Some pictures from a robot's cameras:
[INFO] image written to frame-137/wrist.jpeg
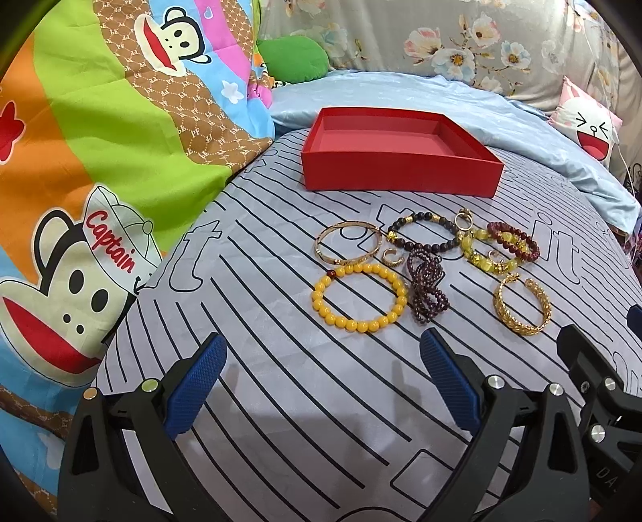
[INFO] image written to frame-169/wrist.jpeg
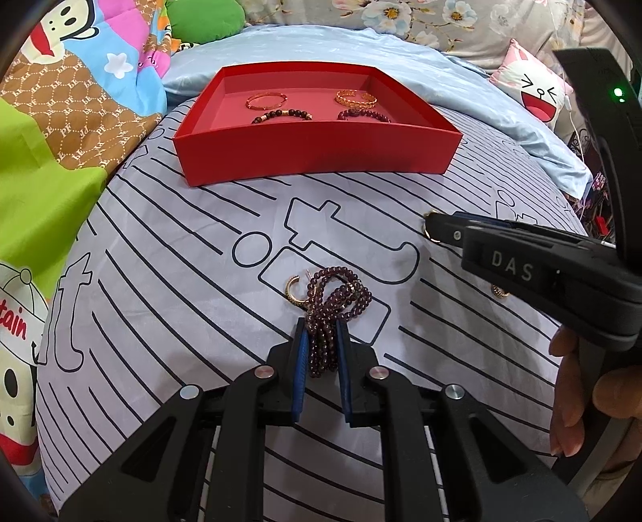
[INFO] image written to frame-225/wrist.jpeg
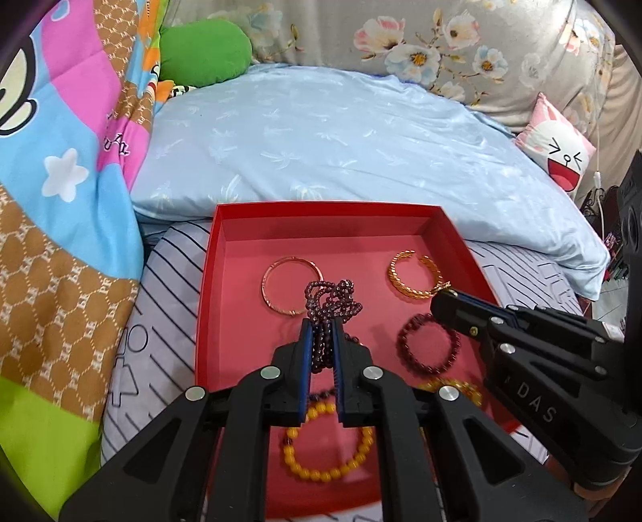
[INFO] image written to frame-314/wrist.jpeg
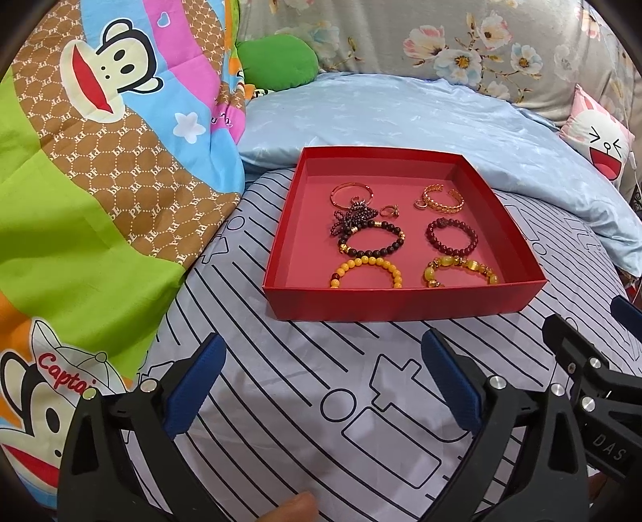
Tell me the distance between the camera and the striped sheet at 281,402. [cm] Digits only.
15.9
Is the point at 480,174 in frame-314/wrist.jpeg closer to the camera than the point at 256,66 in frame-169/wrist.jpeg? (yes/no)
No
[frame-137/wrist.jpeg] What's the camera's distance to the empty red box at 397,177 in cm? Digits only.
25.3
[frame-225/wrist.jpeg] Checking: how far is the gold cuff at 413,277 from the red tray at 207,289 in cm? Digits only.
19.6
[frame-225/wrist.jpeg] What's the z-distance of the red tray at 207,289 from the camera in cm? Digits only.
16.4
